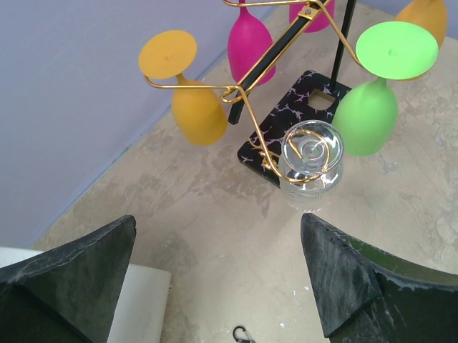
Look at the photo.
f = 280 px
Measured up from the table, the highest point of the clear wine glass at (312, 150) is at 28.4 centimetres.
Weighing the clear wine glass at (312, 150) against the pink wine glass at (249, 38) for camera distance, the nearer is the clear wine glass.
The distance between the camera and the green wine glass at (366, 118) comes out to 34.7 centimetres.
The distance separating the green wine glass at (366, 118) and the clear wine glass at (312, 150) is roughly 13.7 centimetres.
